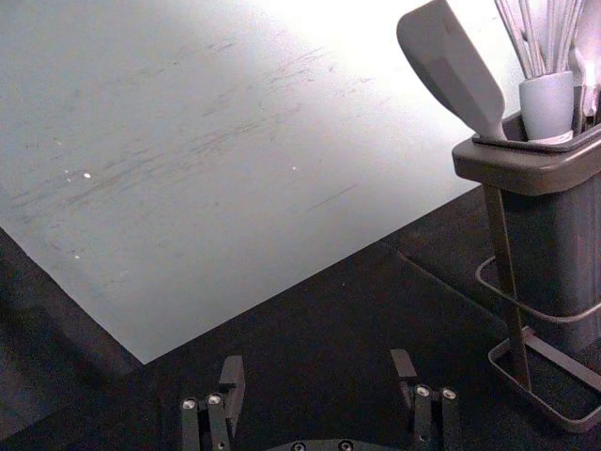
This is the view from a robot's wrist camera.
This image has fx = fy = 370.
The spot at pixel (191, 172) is 144 millimetres above the work surface.
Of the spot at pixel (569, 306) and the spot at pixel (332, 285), the spot at pixel (332, 285) is lower.
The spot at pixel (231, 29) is 328 millimetres above the work surface.
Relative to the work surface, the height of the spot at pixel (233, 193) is 76 millimetres.
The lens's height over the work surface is 342 millimetres.
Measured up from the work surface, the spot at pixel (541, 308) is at 105 millimetres.
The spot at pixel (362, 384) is 0 millimetres above the work surface.
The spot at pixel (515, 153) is 225 millimetres above the work surface.
